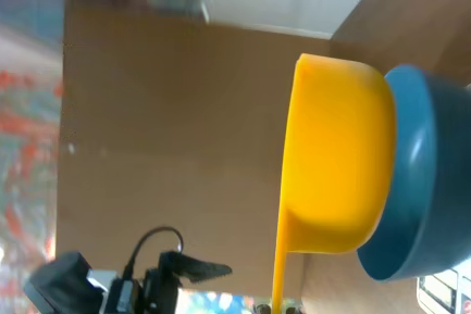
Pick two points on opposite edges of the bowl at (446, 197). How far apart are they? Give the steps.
True span: about 12.9 cm
Edge pixels: (423, 275), (454, 85)
Span in the image = sqrt((454 - 423)^2 + (275 - 85)^2) = 193 px
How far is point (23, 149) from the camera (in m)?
1.972
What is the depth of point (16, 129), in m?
1.954
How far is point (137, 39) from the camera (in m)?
1.003
